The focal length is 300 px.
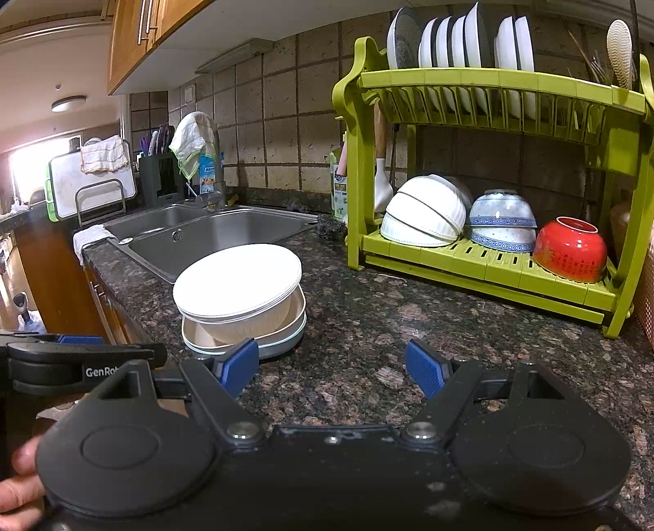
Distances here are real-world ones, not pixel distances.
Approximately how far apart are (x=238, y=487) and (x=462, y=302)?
39.2 centimetres

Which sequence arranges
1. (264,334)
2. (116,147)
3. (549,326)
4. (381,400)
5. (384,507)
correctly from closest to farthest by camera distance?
(384,507), (381,400), (264,334), (549,326), (116,147)

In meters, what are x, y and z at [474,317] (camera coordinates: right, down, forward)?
(0.174, 0.061, 0.351)

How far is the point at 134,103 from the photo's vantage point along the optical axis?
1.533 meters

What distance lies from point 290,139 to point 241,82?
0.324 meters

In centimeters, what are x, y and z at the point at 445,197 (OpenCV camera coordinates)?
(15.8, -10.2, 41.0)

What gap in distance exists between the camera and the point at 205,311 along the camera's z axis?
0.237 metres

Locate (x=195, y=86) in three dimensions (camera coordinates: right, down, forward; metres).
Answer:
(-0.597, -0.778, 1.033)

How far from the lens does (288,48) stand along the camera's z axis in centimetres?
73.0

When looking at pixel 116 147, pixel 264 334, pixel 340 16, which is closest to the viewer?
pixel 264 334

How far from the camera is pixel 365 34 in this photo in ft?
1.945

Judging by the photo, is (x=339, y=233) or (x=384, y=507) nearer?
(x=384, y=507)

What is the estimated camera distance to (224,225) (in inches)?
36.48

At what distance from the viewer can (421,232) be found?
417 mm

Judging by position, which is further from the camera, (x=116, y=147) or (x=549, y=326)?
(x=116, y=147)

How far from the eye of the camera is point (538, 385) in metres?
0.072

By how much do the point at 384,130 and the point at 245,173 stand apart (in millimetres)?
660

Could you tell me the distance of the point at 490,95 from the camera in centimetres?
32.5

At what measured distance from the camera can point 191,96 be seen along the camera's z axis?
107.1 cm

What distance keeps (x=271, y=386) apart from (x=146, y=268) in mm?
414

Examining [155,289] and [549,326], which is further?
[155,289]

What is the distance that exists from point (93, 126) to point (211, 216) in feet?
5.551

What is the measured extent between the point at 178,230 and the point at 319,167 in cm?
45.9
